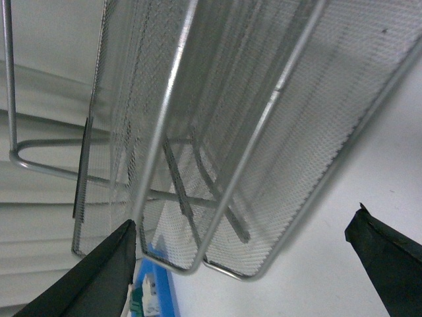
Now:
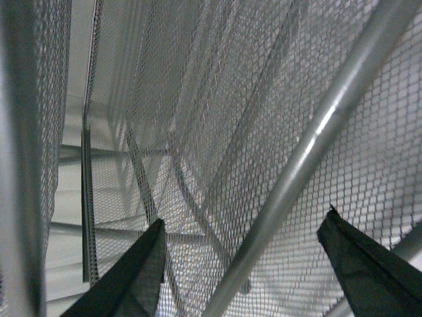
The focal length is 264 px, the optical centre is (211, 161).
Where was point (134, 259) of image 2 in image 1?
on the gripper
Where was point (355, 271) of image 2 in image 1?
on the gripper
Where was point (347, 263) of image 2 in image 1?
on the gripper
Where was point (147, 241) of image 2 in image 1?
on the gripper
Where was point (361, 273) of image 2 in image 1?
on the gripper
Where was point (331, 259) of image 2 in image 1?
on the gripper
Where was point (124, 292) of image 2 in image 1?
on the gripper
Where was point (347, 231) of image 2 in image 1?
on the gripper
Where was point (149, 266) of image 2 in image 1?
on the gripper
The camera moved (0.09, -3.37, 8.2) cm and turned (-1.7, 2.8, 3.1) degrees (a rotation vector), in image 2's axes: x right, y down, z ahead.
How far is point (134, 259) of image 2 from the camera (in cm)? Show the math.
Same point in image 1: it moves with the camera, so can't triangulate
Depth by eye ~ 7.6 cm
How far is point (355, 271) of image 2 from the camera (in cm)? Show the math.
Same point in image 1: it moves with the camera, so can't triangulate
Depth by eye ~ 8.0 cm
